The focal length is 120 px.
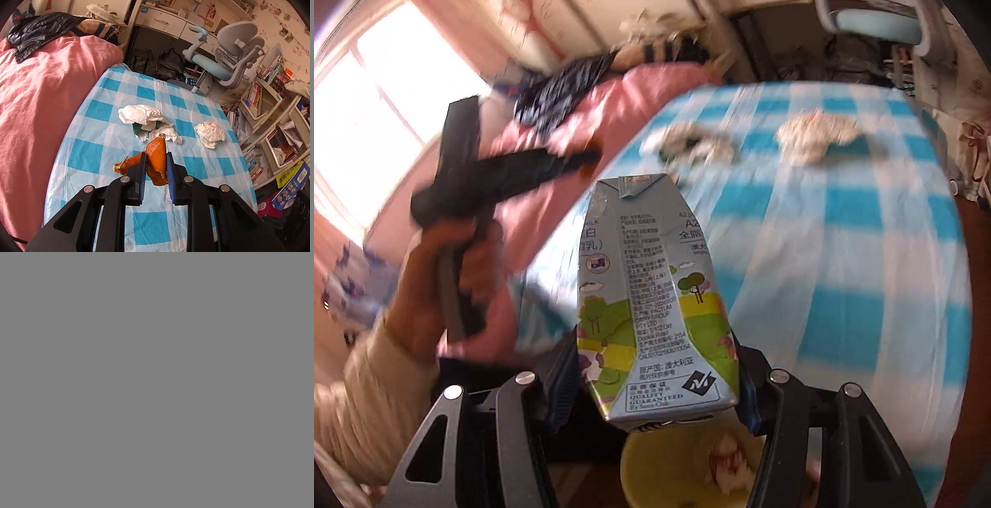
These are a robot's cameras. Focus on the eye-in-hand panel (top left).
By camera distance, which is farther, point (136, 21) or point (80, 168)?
point (136, 21)

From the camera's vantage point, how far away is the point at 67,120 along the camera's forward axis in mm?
201

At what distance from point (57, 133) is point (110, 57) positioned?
0.39 m

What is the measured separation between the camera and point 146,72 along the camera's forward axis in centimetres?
132.3

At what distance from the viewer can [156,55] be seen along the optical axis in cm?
140.4

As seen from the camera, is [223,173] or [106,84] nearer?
[223,173]

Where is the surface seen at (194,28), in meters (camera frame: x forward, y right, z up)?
(0.548, 0.248, 0.616)

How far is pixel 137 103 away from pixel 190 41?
1002mm

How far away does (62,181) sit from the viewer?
0.431 feet

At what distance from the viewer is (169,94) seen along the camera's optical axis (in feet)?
1.31

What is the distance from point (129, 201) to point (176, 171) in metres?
0.04

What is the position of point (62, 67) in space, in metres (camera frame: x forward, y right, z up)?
(0.230, -0.252, 0.159)

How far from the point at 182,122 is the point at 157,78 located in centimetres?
120.0

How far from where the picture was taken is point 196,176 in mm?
228

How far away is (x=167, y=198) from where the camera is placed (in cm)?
17.9

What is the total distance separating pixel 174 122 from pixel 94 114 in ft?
0.65

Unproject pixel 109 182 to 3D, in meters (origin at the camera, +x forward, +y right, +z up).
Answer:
(0.166, -0.072, -0.088)

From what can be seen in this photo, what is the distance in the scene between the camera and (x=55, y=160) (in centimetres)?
14.6

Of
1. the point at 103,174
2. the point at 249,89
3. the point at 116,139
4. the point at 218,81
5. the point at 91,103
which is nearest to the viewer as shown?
the point at 103,174

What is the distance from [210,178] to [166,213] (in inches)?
5.21

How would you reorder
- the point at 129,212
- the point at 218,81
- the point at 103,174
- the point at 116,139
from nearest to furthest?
1. the point at 129,212
2. the point at 103,174
3. the point at 116,139
4. the point at 218,81

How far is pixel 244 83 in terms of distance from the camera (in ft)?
2.50

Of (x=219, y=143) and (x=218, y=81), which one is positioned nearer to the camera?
(x=219, y=143)
